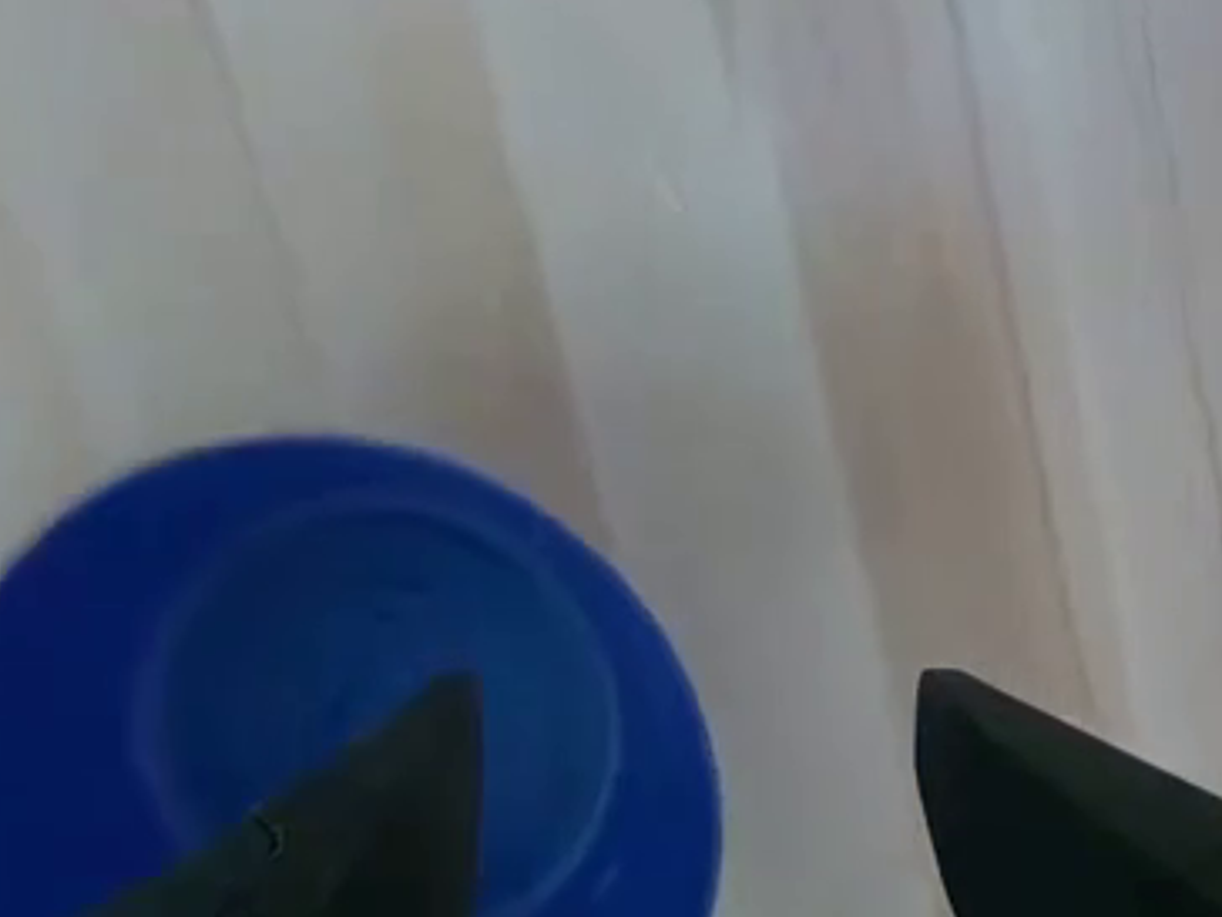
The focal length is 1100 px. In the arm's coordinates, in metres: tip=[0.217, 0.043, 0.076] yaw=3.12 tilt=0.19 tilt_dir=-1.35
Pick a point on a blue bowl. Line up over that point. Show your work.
Blue bowl: at (243, 599)
Spot straight below the gripper: (676, 539)
Offset right in the picture ≈ -0.076 m
Offset up in the picture ≈ -0.011 m
Picture right, in the arm's axes = (cos(yaw), sin(yaw)) = (cos(3.12), sin(3.12)) = (-1.000, 0.022)
Picture up, in the arm's axes = (-sin(yaw), cos(yaw)) = (-0.022, -1.000)
Move = offset right × picture right + offset up × picture up = -0.076 × (-1.000, 0.022) + (-0.011) × (-0.022, -1.000) = (0.076, 0.009) m
New position = tip + move = (0.217, 0.043) + (0.076, 0.009) = (0.293, 0.052) m
Length of the move = √(0.076² + 0.009²) = 0.077 m
Lined up before the move (within 0.02 m)? 0.077 ≥ 0.02, so no
